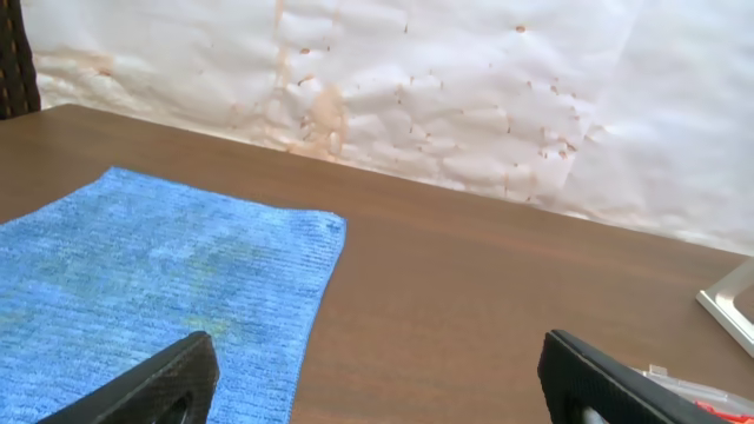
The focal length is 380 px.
* **fingertip-to-cloth near (143, 283) lateral offset:** left: 20.1cm
* **camera-to-cloth near (143, 283) distance:** 31.9cm
